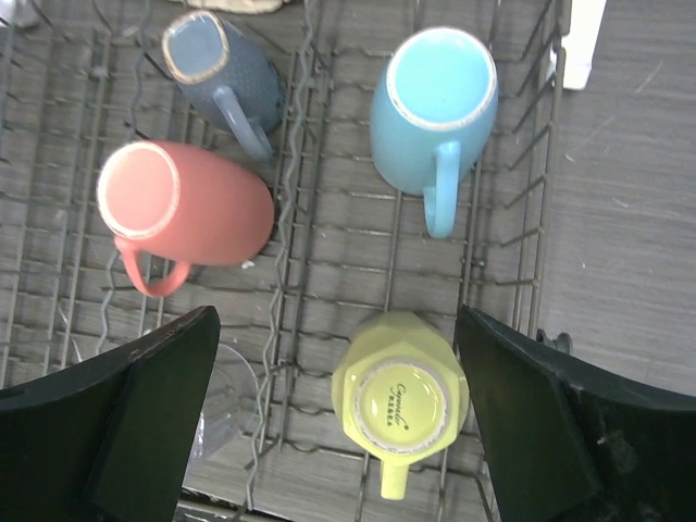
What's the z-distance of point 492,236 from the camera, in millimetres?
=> 322 millimeters.
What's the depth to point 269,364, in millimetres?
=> 324 millimeters.
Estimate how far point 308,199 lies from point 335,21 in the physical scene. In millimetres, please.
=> 151 millimeters.
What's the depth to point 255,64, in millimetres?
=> 289 millimeters.
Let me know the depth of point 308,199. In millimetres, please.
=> 343 millimeters.
